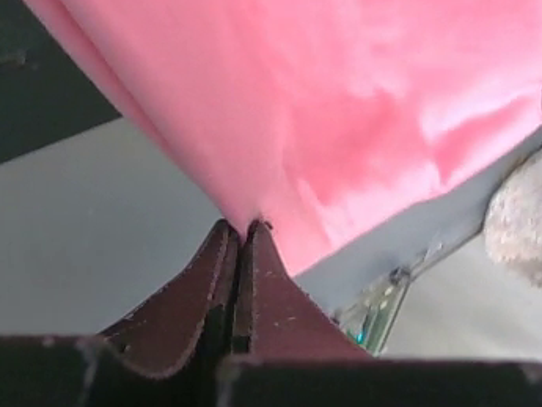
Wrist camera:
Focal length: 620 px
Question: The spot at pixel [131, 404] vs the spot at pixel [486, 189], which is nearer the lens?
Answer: That's the spot at pixel [131, 404].

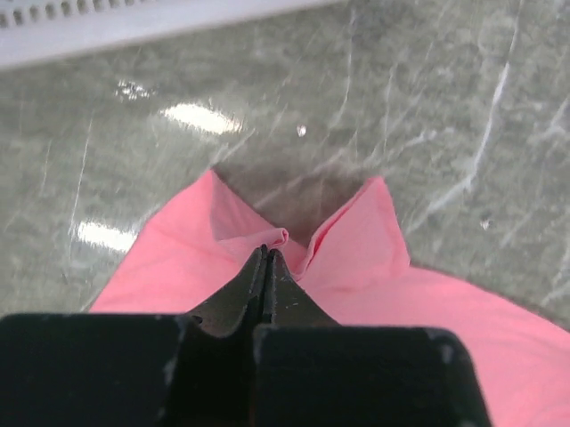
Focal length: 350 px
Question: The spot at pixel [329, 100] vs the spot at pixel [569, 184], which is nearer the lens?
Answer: That's the spot at pixel [329, 100].

